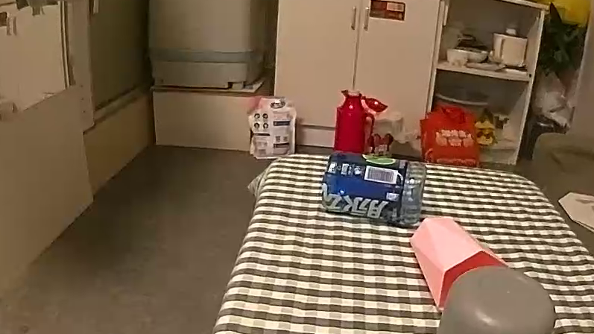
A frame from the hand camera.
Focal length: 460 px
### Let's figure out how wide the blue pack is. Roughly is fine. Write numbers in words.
Sixty-nine millimetres.

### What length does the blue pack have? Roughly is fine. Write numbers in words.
One hundred ten millimetres.

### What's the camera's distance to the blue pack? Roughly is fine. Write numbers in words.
Four hundred ninety-one millimetres.

